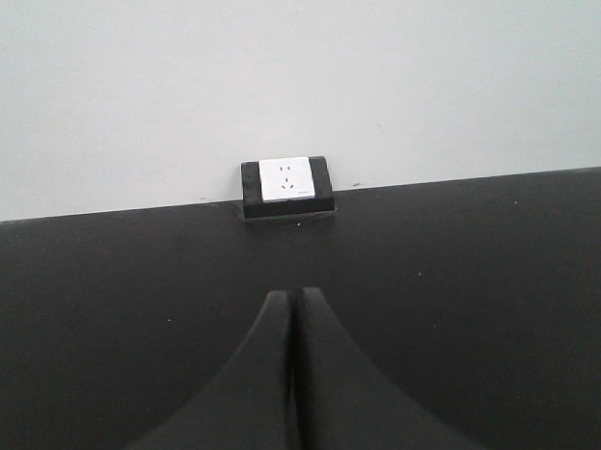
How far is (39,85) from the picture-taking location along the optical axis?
0.708 metres

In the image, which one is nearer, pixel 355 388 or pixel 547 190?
pixel 355 388

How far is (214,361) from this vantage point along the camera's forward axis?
1.459ft

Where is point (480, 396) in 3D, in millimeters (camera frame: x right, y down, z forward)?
(144, 137, 391)

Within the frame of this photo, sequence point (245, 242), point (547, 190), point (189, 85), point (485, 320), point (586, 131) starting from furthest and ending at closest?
point (586, 131) → point (547, 190) → point (189, 85) → point (245, 242) → point (485, 320)

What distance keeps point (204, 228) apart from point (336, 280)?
0.250 m

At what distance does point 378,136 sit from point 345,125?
0.061 m

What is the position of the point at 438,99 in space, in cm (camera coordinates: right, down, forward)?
(23.2, -21.1, 79.6)

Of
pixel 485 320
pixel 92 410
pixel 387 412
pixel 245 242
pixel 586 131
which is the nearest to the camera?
pixel 387 412

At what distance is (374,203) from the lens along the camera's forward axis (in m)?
0.774

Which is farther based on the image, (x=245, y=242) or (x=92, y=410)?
(x=245, y=242)

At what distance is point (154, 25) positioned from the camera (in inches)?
27.26

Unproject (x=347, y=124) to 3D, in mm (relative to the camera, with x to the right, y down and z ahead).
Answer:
(80, -170, 796)

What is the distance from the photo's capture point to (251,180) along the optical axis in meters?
0.763

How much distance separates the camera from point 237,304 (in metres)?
0.529

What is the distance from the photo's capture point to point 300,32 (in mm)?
722

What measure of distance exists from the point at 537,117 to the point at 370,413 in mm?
889

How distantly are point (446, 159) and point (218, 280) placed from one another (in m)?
0.481

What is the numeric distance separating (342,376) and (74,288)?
0.573 metres

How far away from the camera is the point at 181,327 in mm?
496

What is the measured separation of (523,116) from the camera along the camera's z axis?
0.827 metres

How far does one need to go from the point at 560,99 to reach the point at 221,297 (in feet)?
2.219

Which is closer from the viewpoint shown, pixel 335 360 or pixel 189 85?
pixel 335 360
